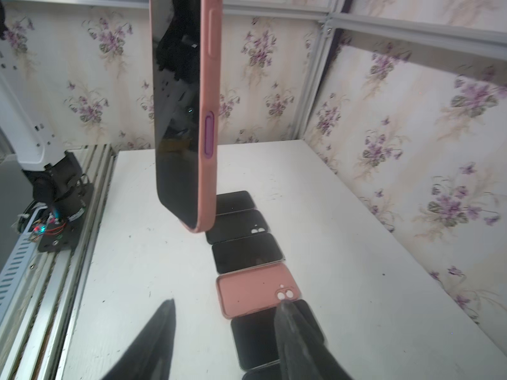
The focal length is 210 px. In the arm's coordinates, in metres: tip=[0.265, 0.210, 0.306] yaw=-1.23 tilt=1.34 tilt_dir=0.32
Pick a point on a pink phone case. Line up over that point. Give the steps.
Pink phone case: pixel (252, 289)
Where the gripper would land: below the picture
Gap right in the picture: about 0.082 m
Gap up in the picture: about 0.158 m
Picture right, in the arm's axes = (cos(yaw), sin(yaw)) = (cos(-1.23), sin(-1.23)) = (0.334, -0.942)
Picture up, in the arm's axes = (-sin(yaw), cos(yaw)) = (0.942, 0.334)
Move = gap right * picture right + gap up * picture up = 0.082 * (0.334, -0.942) + 0.158 * (0.942, 0.334) = (0.176, -0.024) m
Target = tip + move = (0.265, 0.210) + (0.176, -0.024) = (0.441, 0.186) m
Length of the move = sqrt(0.176^2 + (-0.024)^2) = 0.178 m
Lined up before the move (within 0.02 m)? 0.178 >= 0.02, so no
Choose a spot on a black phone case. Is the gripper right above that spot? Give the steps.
Black phone case: pixel (235, 224)
Where the gripper would land: below the picture
Gap right in the picture: about 0.056 m
Gap up in the picture: about 0.305 m
Picture right, in the arm's axes = (cos(yaw), sin(yaw)) = (cos(-1.23), sin(-1.23)) = (0.334, -0.942)
Picture up, in the arm's axes = (-sin(yaw), cos(yaw)) = (0.942, 0.334)
Move = gap right * picture right + gap up * picture up = 0.056 * (0.334, -0.942) + 0.305 * (0.942, 0.334) = (0.306, 0.049) m
Target = tip + move = (0.265, 0.210) + (0.306, 0.049) = (0.571, 0.259) m
Length of the move = sqrt(0.306^2 + 0.049^2) = 0.310 m
Lined up (within 0.02 m)? 0.310 >= 0.02, so no
